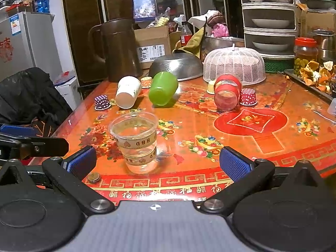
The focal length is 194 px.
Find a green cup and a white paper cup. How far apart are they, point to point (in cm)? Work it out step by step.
Green cup: at (162, 88), depth ≈ 46.5 cm
White paper cup: at (127, 92), depth ≈ 47.9 cm
Offset in the image plane ≈ 8.7 cm
Depth offset = 47.9 − 46.5 = 1.4 cm
Distance = √(offset in the image plane² + depth offset²) = √(8.7² + 1.4²) = 8.8 cm
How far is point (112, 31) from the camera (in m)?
0.700
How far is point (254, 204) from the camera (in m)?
0.052
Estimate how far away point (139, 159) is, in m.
0.266
